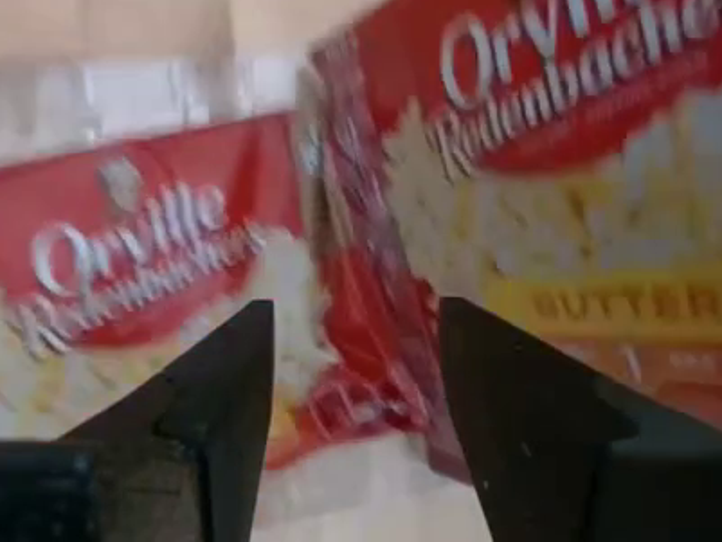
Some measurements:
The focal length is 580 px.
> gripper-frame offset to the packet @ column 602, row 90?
42 millimetres to the right, 42 millimetres up, 6 millimetres forward.
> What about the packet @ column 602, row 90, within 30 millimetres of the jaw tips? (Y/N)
N.
